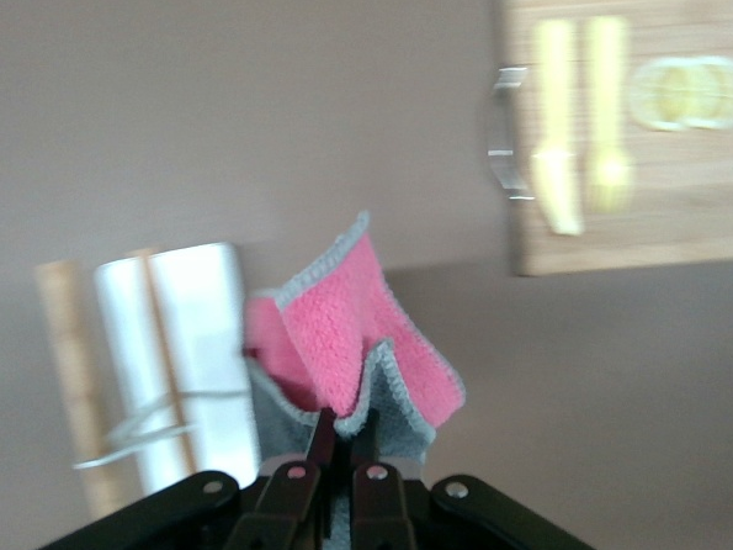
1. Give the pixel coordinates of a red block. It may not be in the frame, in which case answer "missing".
missing
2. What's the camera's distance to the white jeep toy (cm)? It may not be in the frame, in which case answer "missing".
missing
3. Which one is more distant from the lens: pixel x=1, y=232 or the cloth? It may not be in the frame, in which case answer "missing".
pixel x=1, y=232
